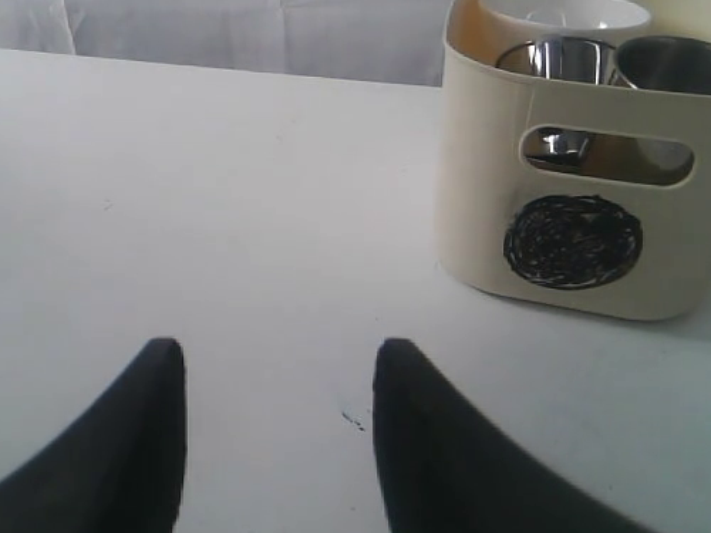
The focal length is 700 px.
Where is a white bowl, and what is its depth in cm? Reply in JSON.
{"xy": [521, 13], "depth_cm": 57.5}
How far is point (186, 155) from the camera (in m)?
0.63
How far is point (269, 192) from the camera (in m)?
0.57
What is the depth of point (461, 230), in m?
0.45
